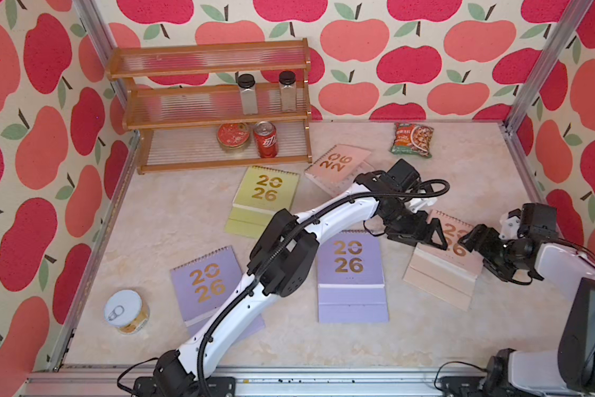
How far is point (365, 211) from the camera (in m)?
0.733
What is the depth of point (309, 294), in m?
0.886
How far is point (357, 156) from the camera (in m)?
1.075
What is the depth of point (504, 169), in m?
1.114
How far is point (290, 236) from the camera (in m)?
0.593
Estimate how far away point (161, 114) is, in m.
1.223
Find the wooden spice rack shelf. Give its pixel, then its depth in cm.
(236, 104), 100.7 cm
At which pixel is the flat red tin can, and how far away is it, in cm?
(232, 136), 112.8 cm
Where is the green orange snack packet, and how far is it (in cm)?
(407, 138), 115.9 cm
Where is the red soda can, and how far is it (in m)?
(265, 131), 1.047 m
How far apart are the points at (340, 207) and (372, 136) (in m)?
0.538
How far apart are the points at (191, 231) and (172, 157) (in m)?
0.272
